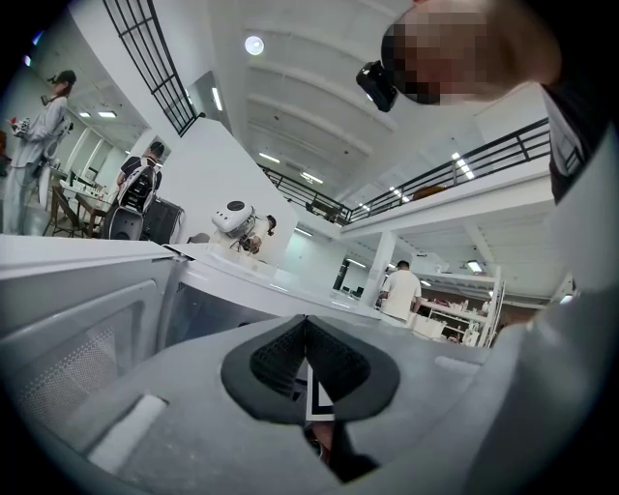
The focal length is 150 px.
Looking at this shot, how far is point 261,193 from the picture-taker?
2.992 meters

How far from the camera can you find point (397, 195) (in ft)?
10.331

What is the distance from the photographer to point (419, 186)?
264.1 cm

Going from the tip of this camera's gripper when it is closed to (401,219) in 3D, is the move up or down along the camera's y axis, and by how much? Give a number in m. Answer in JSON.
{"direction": "up", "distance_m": 0.571}

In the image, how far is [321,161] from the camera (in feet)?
17.477

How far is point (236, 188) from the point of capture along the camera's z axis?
9.122ft

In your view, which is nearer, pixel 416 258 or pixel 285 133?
pixel 416 258

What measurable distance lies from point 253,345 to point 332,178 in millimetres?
6574

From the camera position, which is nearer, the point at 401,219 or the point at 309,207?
the point at 401,219

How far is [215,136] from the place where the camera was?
2.619 metres

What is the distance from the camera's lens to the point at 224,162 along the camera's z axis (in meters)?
2.690

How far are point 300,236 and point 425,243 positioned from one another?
12.842 ft

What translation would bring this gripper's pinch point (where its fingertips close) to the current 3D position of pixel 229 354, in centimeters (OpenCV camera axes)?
(-4.5, -0.3, -5.6)

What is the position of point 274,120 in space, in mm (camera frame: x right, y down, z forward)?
(-1221, -4463, 4152)

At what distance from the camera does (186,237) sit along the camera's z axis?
94.72 inches

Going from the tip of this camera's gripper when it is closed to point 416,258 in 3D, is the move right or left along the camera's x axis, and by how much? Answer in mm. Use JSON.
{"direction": "right", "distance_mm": 1750}

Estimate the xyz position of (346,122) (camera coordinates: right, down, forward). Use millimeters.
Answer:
(1156, -3778, 3584)

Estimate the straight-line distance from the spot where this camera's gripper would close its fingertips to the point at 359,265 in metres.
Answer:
5.755

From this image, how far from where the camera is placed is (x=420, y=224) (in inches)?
83.39

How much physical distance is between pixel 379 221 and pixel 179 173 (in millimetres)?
4622

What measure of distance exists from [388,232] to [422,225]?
77.1cm

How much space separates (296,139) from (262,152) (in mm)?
1953

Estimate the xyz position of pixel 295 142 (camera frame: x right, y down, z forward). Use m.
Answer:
(-0.503, -3.941, 4.856)

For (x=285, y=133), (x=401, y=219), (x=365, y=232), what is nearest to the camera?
(x=401, y=219)

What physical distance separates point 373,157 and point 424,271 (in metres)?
4.152

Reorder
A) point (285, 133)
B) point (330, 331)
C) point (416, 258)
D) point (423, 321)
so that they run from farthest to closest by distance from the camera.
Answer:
point (285, 133) → point (416, 258) → point (423, 321) → point (330, 331)

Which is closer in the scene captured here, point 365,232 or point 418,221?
point 418,221
